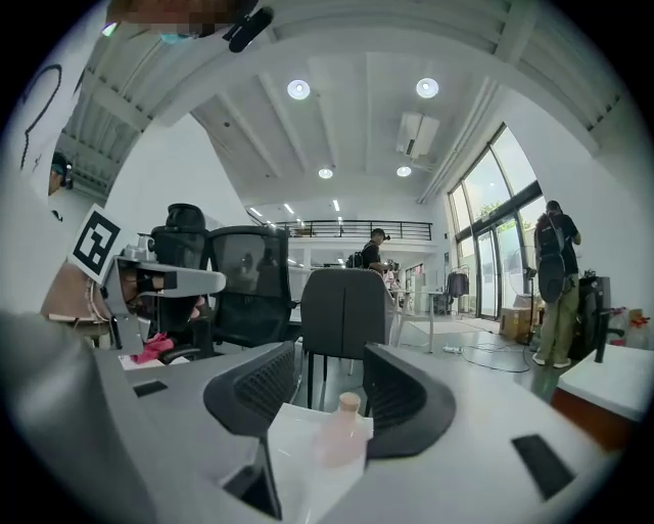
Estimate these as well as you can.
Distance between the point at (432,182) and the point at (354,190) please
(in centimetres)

298.9 centimetres

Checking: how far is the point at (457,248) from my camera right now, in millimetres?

4305 millimetres

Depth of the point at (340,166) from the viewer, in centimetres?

544.7 centimetres

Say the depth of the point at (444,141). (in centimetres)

331.8 centimetres

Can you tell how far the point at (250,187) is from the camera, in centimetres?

608.2 centimetres

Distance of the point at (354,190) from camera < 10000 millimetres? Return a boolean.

True

